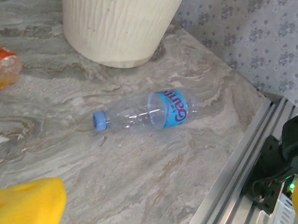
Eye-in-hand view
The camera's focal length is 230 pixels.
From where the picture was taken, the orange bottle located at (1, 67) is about 13.4 inches away.
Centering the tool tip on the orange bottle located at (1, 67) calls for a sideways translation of 10.5 inches left.
